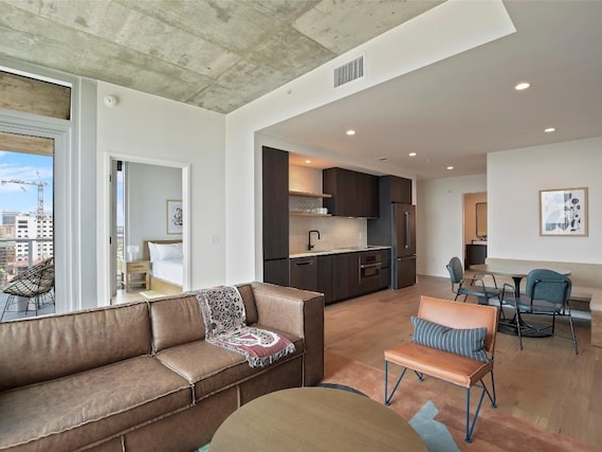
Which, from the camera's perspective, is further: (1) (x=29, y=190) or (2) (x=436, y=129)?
(2) (x=436, y=129)

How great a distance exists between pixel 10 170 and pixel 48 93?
36.9 inches

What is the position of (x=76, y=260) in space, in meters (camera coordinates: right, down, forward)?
(-2.55, 0.40, 3.44)

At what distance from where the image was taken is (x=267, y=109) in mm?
4041

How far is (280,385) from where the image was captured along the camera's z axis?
2344 millimetres

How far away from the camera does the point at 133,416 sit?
5.09ft

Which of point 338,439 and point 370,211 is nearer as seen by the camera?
point 338,439

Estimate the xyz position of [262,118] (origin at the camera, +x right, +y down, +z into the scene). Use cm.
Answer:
(-51, -143, 411)

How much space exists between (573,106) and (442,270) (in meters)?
5.59

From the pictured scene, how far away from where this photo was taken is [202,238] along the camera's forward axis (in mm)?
4454

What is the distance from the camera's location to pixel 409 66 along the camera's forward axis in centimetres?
261

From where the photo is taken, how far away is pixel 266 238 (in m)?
4.45

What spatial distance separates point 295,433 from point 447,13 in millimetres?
2960

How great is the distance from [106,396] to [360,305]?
173 inches

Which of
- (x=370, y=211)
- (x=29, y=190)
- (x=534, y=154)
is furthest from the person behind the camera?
(x=370, y=211)

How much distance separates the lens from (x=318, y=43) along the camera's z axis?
9.61 feet

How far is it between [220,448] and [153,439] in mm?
670

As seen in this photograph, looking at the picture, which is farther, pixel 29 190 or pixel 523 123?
pixel 523 123

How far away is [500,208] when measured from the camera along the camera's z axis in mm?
5602

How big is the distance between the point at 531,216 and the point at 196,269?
545cm

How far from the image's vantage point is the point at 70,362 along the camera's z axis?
184cm

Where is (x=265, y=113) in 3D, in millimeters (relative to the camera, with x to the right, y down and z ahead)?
(-477, -1474, 4071)

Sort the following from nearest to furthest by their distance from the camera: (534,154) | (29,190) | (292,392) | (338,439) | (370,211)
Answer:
(338,439) < (292,392) < (29,190) < (534,154) < (370,211)
